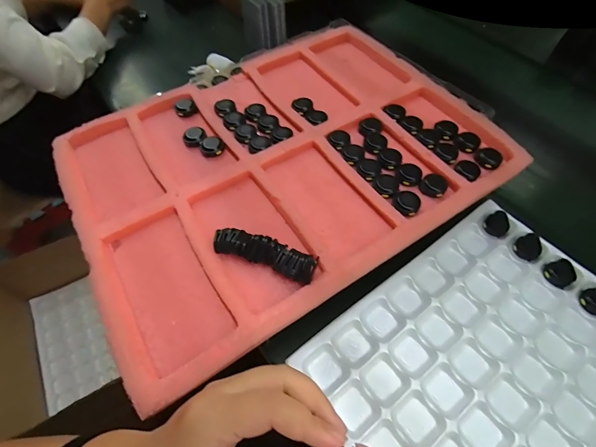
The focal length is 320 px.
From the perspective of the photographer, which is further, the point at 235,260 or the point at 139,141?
the point at 139,141

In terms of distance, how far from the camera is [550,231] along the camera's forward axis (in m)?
0.89

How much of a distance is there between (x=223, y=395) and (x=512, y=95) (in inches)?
38.34

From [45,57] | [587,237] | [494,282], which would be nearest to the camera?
[494,282]

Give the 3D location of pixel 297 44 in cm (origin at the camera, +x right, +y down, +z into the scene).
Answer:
(-0.1, -29.5, 52.8)

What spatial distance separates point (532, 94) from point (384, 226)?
28.86 inches

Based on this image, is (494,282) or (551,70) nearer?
(494,282)

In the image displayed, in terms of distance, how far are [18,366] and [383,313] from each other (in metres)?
0.83

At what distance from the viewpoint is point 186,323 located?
11.89 inches

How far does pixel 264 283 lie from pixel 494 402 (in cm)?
26.2

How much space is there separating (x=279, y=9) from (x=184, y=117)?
323 millimetres

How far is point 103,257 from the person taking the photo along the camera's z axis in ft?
1.07

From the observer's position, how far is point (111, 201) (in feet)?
1.24

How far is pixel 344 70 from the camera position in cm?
49.6

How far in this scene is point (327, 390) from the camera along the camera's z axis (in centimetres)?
33.6

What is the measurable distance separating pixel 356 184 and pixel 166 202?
221 mm

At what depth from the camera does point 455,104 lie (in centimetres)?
44.8

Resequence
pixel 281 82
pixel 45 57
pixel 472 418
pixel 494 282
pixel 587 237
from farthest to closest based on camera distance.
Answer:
1. pixel 587 237
2. pixel 45 57
3. pixel 281 82
4. pixel 494 282
5. pixel 472 418

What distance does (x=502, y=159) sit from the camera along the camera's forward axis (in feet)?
1.31

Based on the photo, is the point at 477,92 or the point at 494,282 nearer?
the point at 494,282

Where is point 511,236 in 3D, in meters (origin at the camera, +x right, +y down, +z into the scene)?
(0.279, 0.017, 0.419)

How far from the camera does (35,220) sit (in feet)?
2.65

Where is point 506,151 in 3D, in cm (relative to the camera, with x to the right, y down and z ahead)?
(26.6, -9.2, 40.7)
